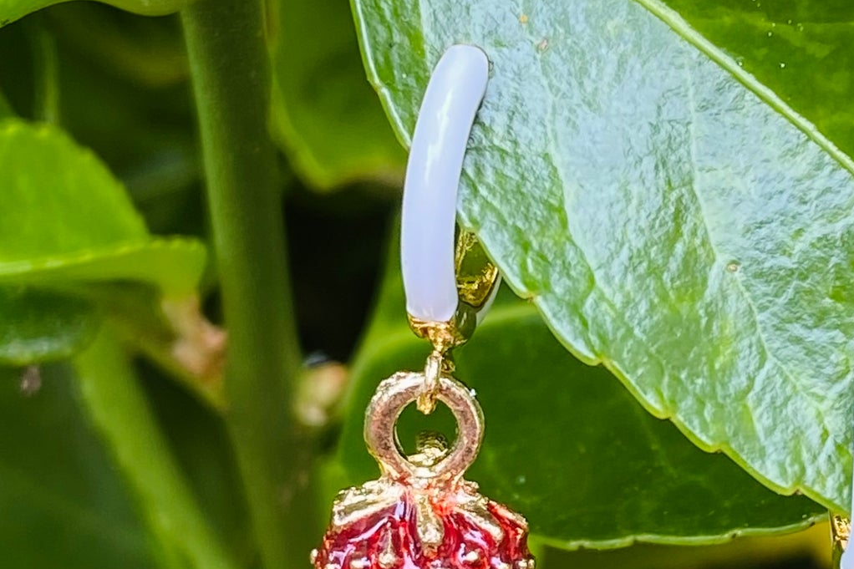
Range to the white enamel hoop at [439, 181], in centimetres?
About 9.2 centimetres
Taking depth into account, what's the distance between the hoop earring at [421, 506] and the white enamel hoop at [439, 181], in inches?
About 0.6 inches
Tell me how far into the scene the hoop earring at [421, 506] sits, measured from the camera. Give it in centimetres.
About 9.6 centimetres
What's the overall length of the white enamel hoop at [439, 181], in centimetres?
About 1.2 centimetres
